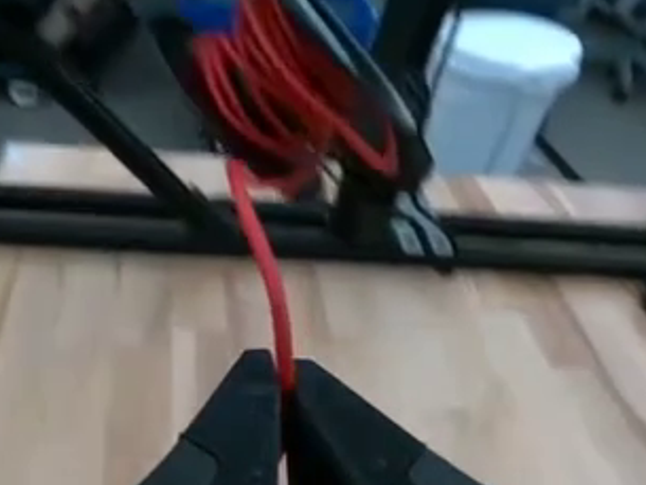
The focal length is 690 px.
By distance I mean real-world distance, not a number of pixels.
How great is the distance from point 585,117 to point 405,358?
9.356 feet

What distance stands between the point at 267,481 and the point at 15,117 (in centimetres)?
241.7

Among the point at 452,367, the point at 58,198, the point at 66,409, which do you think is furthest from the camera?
the point at 58,198

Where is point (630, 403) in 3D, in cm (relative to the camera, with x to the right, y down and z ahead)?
(23.5, 12.6, 56.9)

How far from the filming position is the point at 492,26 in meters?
1.86

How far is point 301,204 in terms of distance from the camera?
677 millimetres

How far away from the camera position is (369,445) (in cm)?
7.4

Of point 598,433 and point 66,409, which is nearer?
point 66,409

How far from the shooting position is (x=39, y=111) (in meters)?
2.25

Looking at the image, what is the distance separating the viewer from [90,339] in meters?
0.50

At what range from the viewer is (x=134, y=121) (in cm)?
230.9

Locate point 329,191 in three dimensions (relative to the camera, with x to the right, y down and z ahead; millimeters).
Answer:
(3, -52, 722)

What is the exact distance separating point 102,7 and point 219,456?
0.23 m

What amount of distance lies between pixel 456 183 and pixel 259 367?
73.9 cm

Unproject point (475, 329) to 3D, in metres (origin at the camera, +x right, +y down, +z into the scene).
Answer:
(0.126, 0.074, 0.607)

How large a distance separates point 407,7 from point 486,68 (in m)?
1.21

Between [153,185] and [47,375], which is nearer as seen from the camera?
[47,375]

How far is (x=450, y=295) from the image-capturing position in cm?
63.9

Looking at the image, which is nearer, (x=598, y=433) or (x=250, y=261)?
(x=598, y=433)

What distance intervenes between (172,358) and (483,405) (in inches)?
9.29

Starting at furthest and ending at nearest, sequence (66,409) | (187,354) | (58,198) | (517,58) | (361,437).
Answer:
1. (517,58)
2. (58,198)
3. (187,354)
4. (66,409)
5. (361,437)

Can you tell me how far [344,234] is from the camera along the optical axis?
25.39 inches

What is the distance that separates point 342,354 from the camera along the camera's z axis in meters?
0.55
